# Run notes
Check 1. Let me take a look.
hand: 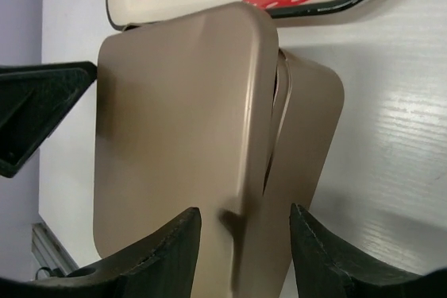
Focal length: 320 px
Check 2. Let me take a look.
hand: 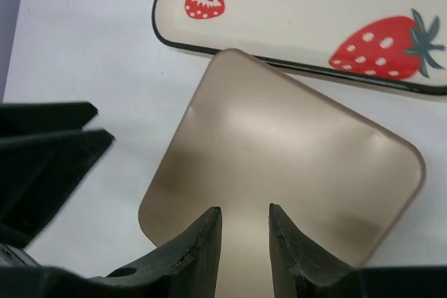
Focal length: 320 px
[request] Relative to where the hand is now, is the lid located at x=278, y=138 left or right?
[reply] Right.
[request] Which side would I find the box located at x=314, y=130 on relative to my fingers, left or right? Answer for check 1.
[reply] Right.
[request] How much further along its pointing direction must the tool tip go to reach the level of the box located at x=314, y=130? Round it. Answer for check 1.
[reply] 5 centimetres.
